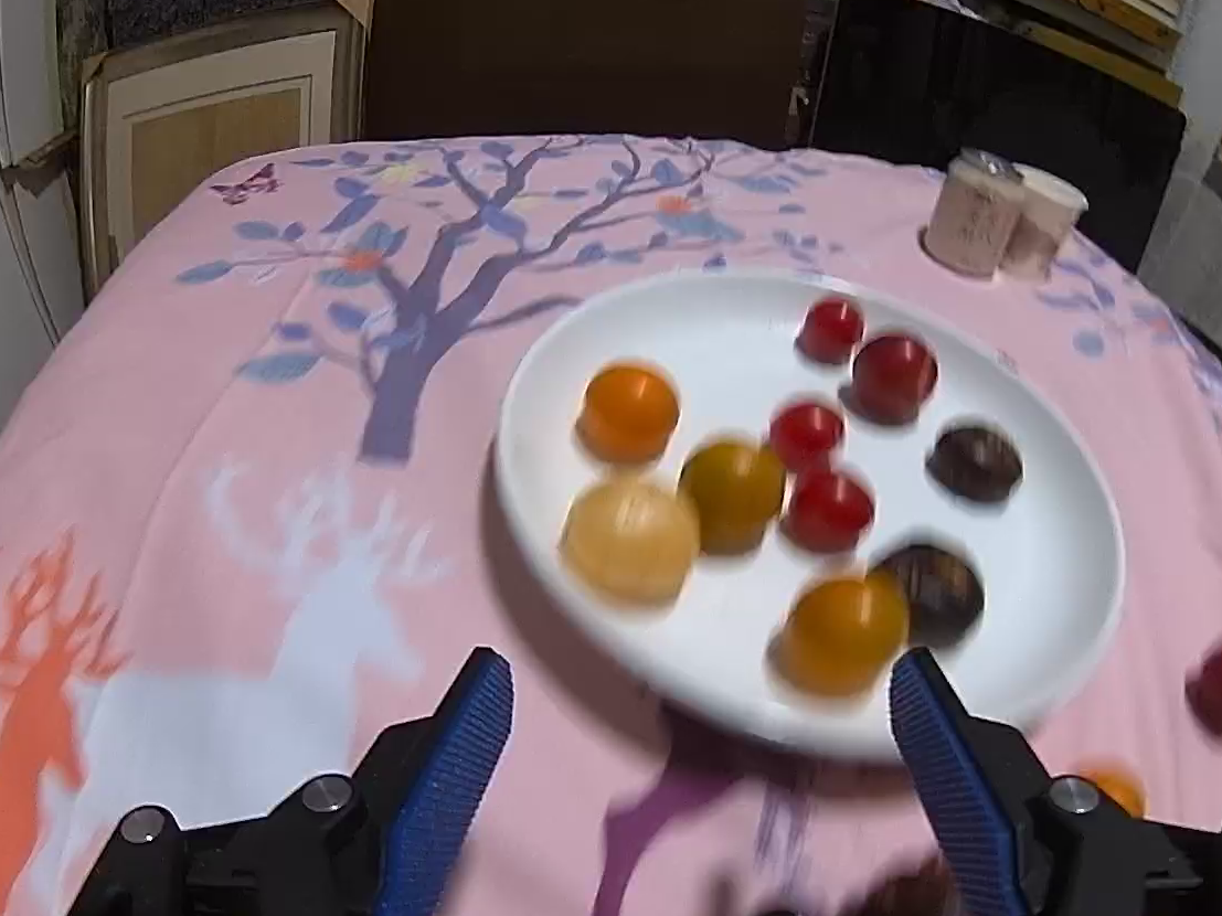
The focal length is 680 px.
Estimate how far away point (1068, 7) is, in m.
1.078
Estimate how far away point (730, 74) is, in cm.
113.9
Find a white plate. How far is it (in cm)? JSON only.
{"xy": [1049, 556], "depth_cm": 26.2}
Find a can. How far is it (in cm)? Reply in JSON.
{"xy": [975, 213], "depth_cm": 45.3}
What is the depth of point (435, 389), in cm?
29.2
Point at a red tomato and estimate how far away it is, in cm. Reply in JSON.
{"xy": [828, 517], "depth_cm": 24.0}
